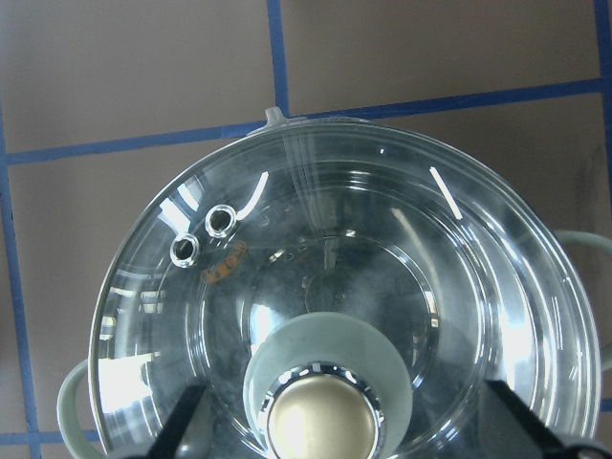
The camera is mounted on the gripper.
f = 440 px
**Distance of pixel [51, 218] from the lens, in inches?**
14.5in

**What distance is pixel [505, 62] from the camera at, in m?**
0.331m

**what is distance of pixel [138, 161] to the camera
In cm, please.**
36.0cm

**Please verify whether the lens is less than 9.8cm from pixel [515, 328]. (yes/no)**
No

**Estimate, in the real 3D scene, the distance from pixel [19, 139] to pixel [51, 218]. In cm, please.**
7.2cm

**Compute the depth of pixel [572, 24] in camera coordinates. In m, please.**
0.325m

